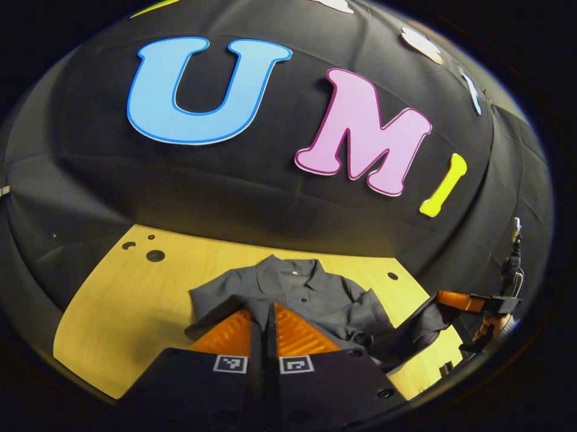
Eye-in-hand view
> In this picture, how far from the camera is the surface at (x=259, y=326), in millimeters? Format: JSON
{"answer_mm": 98}
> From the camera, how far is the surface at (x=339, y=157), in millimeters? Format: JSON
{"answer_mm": 416}
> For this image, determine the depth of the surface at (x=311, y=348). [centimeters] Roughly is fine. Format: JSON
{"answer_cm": 8}
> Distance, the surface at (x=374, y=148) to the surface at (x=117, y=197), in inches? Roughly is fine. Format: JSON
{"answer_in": 28}
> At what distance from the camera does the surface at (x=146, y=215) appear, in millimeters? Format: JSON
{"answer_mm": 478}
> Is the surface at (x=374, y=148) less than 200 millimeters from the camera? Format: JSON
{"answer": false}
